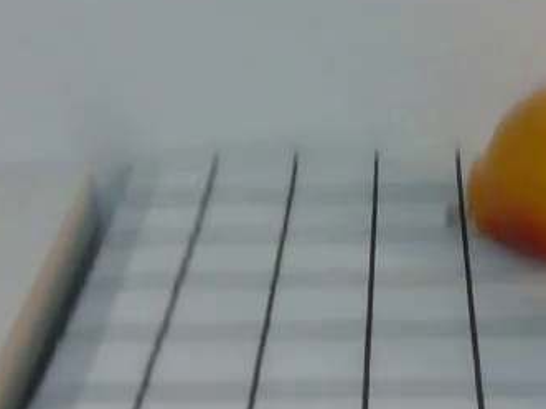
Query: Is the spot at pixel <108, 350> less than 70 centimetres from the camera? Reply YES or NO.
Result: YES
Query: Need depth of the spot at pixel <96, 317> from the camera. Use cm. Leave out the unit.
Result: 49
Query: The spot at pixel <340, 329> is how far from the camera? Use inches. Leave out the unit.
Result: 18
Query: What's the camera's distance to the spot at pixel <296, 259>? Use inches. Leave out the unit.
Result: 20
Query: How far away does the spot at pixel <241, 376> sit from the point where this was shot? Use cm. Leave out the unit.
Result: 44
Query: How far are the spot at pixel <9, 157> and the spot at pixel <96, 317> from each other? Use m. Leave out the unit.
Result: 0.17
